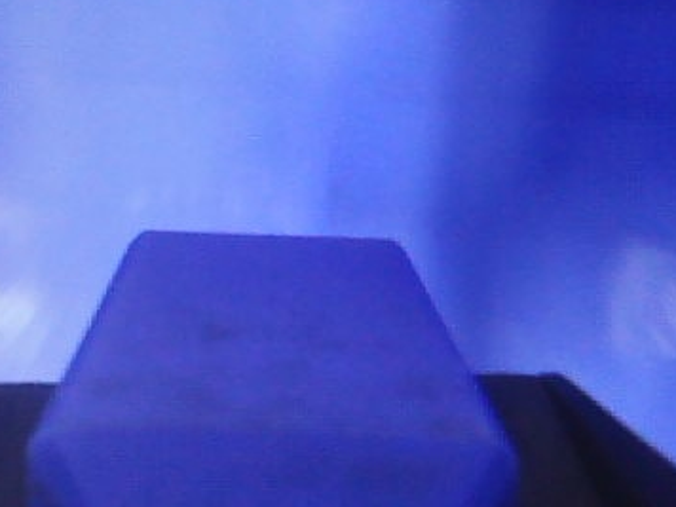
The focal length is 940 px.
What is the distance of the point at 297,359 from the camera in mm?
89

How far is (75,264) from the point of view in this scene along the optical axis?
0.24 m

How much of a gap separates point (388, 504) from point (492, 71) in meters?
0.20

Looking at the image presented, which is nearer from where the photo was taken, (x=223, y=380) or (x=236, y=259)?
(x=223, y=380)

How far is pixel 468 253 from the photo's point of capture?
0.857 ft

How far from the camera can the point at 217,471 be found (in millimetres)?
74

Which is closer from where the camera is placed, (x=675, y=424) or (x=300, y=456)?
(x=300, y=456)

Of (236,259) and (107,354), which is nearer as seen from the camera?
(107,354)

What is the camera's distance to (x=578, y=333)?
269mm

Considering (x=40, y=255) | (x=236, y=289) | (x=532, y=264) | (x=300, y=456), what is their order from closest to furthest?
(x=300, y=456), (x=236, y=289), (x=40, y=255), (x=532, y=264)

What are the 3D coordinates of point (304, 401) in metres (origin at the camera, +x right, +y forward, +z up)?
(-0.003, 0.083, -0.013)

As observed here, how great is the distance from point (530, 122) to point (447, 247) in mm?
41

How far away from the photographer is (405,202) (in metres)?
0.26

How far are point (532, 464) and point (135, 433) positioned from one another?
1.57 inches

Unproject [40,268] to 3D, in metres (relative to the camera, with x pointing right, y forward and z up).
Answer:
(-0.078, 0.242, -0.004)

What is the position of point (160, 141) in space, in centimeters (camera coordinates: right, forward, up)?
(-4.7, 24.2, 2.9)

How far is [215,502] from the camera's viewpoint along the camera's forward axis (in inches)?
2.82

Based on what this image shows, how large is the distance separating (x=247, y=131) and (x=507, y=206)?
7.4 cm

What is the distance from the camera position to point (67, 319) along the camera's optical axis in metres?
0.24

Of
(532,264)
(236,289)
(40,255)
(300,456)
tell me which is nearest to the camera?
(300,456)

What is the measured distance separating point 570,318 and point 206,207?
0.346 ft

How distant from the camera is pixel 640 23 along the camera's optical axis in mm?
258

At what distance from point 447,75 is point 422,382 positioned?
0.582 feet
